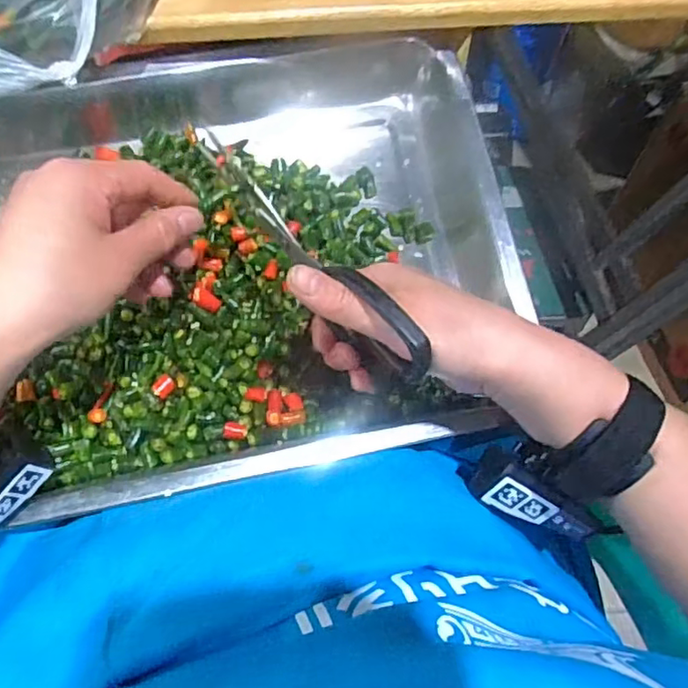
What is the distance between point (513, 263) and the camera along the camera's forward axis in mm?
413

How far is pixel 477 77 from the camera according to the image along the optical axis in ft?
4.954

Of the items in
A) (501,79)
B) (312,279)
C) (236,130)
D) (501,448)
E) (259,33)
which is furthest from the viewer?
(501,79)

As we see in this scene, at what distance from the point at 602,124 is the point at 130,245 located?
141.2cm

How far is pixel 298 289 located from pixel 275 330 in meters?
0.112

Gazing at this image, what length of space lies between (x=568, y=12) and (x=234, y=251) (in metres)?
0.275

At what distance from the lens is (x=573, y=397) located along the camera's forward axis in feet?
0.996

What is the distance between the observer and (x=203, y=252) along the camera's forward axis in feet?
1.301

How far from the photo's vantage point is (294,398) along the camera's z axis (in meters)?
0.399

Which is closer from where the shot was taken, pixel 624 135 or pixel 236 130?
pixel 236 130

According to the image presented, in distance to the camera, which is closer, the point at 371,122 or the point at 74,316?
the point at 74,316

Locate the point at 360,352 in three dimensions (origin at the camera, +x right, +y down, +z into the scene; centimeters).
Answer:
(0.8, 0.6, 35.0)

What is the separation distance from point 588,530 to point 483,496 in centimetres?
6.0

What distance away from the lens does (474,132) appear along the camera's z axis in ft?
1.434

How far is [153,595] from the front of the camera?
26.2cm

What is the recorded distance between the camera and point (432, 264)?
0.460 metres

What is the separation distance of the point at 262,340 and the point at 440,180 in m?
0.186

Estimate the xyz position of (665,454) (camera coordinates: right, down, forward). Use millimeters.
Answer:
(154, 55, 302)

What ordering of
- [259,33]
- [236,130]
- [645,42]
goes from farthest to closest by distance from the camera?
1. [645,42]
2. [236,130]
3. [259,33]

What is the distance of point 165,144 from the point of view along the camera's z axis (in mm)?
446

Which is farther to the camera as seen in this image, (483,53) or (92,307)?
(483,53)

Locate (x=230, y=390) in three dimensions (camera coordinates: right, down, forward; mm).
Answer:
(-76, 32, 391)

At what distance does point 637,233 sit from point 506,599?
0.863 m
